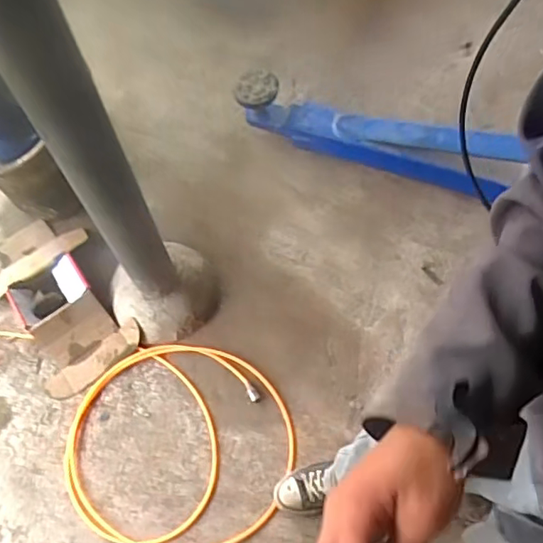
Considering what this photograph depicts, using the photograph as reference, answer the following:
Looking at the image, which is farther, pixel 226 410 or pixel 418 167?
pixel 418 167

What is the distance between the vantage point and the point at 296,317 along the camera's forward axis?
5.532 feet

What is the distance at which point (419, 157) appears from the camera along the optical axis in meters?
1.80

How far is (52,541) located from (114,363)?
0.51m

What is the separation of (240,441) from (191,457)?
0.14 metres

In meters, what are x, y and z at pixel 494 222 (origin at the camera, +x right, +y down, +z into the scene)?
(0.175, -0.037, 0.457)

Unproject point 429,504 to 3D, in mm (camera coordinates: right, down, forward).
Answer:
(92, 136, 320)

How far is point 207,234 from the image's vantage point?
202.0 centimetres

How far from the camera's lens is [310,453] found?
144.2cm

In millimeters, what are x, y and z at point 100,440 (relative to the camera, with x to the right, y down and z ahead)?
(-472, 466, 1488)

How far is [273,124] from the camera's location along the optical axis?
85.87 inches

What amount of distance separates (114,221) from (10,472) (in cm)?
77.3

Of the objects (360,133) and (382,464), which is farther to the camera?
(360,133)

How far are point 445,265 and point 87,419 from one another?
1145mm

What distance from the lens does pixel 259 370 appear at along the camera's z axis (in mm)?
1569

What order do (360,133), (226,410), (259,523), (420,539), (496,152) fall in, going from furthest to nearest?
1. (360,133)
2. (496,152)
3. (226,410)
4. (259,523)
5. (420,539)

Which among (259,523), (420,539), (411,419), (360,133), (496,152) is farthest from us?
(360,133)

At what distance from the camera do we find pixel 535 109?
1.323ft

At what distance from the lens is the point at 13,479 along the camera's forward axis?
143.5 centimetres

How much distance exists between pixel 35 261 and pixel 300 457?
3.484ft

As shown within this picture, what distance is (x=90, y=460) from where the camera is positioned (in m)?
1.46

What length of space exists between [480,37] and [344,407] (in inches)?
64.21

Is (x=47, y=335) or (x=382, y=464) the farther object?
(x=47, y=335)
